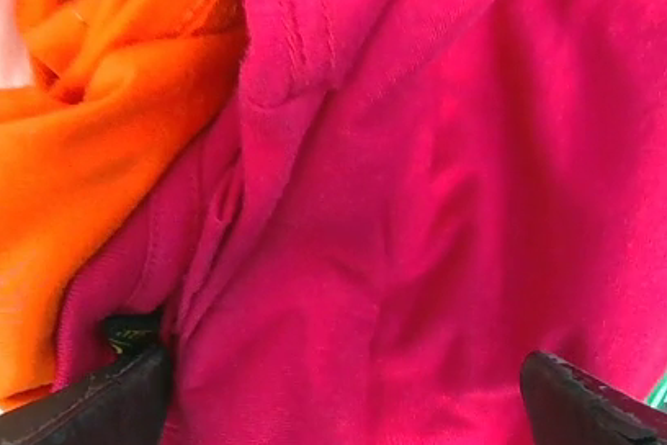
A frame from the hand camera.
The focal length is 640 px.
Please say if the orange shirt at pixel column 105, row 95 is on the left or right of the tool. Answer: left
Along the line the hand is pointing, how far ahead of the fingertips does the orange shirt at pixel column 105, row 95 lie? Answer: 1.2 cm
